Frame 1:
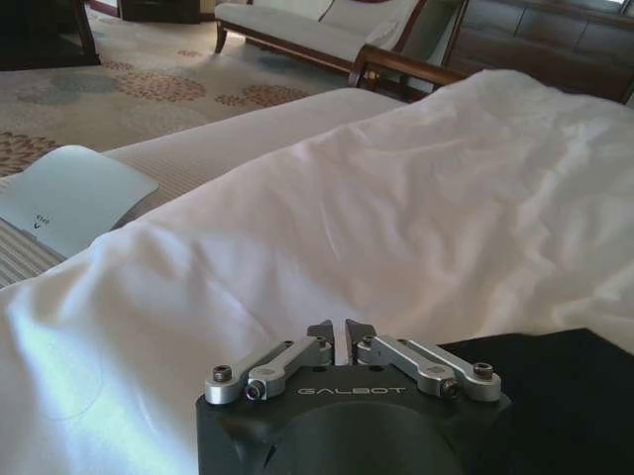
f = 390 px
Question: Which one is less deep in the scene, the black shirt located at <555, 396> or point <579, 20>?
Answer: Looks like the black shirt located at <555, 396>.

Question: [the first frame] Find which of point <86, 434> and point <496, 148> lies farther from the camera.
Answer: My answer is point <496, 148>.

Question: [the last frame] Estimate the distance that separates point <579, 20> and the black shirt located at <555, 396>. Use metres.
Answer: Straight line: 2.820 metres.

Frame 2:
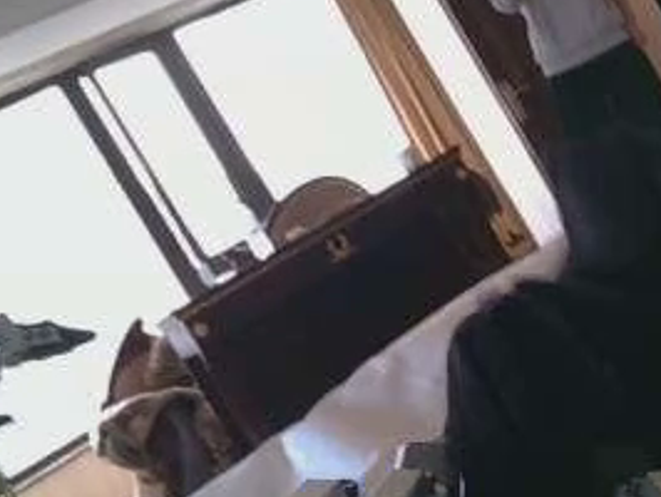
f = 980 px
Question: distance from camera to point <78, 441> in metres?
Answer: Depth: 4.808 metres.

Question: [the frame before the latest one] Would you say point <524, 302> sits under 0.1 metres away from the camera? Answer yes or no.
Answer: No.

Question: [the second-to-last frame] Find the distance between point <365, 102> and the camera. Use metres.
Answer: I'd say 1.355 metres.

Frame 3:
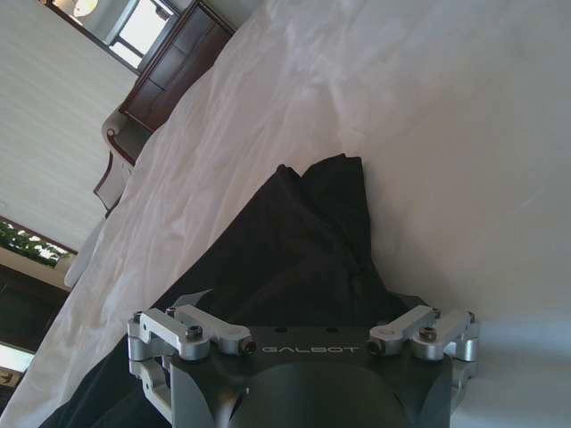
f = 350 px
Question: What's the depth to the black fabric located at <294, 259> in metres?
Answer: 0.248 metres.

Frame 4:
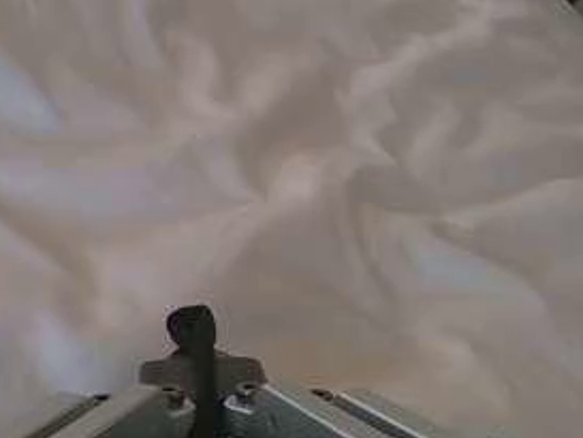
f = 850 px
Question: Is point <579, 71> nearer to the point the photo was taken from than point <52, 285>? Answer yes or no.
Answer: No.

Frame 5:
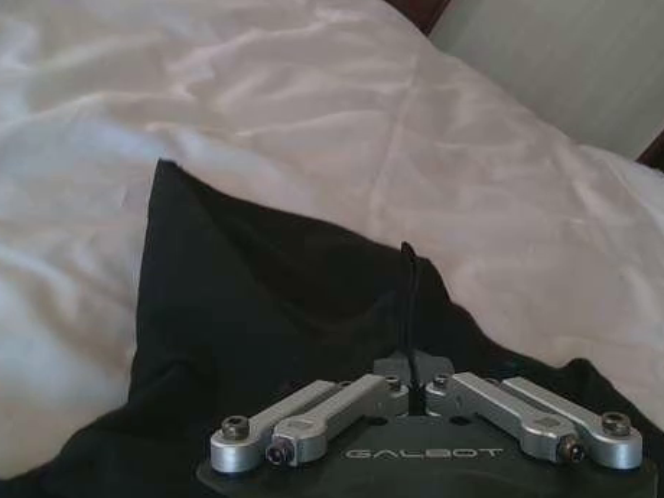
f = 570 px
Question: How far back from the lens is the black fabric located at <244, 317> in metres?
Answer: 0.280 metres from the camera.

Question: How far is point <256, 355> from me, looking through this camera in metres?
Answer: It's roughly 0.271 metres from the lens.

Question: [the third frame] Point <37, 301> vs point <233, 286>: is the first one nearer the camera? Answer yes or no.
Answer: No.

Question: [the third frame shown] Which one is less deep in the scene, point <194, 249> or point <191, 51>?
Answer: The nearer one is point <194, 249>.

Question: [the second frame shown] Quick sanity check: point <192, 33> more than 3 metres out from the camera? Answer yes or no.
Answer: Yes.

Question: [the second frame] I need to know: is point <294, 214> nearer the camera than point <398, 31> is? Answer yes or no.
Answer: Yes.

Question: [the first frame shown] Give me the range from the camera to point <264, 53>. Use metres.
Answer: The depth is 3.618 metres.

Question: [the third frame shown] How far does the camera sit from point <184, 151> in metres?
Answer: Somewhere near 0.835 metres.

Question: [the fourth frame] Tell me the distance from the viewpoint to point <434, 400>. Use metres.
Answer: The camera is 0.309 metres from point <434, 400>.

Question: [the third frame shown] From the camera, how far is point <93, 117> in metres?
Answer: Somewhere near 3.453 metres.

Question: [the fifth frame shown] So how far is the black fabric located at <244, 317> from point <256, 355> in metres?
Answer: About 0.020 metres apart.

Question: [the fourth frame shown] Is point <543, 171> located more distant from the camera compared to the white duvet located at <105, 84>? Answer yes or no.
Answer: Yes.

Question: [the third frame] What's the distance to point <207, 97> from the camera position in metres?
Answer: Looks like 1.024 metres.

